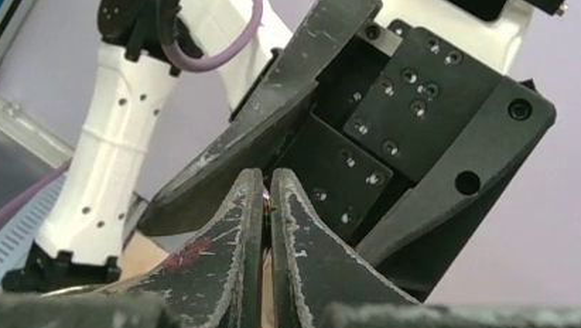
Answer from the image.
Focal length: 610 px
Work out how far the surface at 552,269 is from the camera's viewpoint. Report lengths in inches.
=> Around 34.3 in
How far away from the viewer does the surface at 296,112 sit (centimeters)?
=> Around 20.9 cm
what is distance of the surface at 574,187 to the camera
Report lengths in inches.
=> Around 31.9 in
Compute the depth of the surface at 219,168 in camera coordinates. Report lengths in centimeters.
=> Around 19.5 cm
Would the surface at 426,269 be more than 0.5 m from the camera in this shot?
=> No
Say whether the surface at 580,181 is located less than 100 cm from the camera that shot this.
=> Yes
